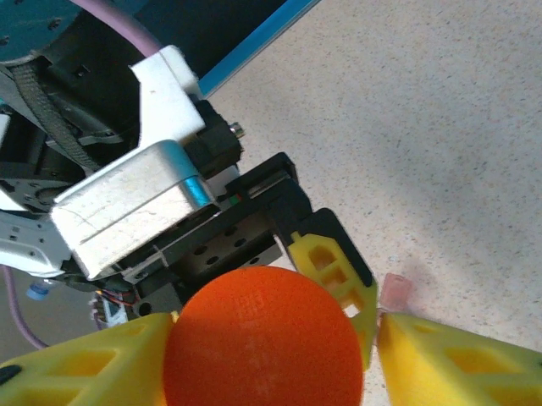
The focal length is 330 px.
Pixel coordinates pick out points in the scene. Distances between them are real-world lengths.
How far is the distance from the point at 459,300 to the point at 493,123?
216 millimetres

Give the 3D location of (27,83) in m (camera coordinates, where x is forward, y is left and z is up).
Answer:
(0.130, 0.097, 0.049)

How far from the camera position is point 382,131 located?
456 millimetres

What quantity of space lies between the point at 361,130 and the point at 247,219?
36.5cm

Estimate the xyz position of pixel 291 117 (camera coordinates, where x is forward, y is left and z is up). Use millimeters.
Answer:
(538, -32, 145)

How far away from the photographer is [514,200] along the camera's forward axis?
0.356 meters

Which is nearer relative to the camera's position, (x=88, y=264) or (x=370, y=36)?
(x=88, y=264)

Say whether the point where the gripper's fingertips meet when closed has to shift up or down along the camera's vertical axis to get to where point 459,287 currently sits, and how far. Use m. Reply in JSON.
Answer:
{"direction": "down", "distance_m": 0.051}

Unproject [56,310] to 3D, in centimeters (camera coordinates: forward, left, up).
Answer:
(61.8, 40.6, -19.7)

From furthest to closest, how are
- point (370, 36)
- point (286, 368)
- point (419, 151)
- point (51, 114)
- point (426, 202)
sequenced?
point (370, 36) > point (419, 151) > point (426, 202) > point (51, 114) > point (286, 368)

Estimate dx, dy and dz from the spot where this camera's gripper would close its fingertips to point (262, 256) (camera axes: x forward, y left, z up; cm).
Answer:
(9.8, 0.7, 0.6)

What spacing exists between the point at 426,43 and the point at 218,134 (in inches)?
19.41

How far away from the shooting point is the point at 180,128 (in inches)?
4.10

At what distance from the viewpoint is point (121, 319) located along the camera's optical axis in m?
0.539

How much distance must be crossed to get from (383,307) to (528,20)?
41.1 cm

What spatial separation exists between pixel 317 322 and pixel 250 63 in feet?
2.080

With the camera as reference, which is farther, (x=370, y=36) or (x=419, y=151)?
(x=370, y=36)

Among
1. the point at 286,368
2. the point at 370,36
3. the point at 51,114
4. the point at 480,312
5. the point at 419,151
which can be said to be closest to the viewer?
the point at 286,368

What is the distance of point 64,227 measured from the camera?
90 mm

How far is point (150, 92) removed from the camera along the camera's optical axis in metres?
0.104

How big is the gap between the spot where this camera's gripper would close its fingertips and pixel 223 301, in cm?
2.0

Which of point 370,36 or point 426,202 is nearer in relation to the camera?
point 426,202

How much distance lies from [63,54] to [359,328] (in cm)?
16.4

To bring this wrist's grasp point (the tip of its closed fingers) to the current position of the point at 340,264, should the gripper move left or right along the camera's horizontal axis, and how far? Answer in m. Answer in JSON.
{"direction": "right", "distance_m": 0.028}

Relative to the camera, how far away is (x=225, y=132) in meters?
0.104

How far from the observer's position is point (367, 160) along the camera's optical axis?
0.451 meters

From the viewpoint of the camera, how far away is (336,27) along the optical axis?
56.7cm
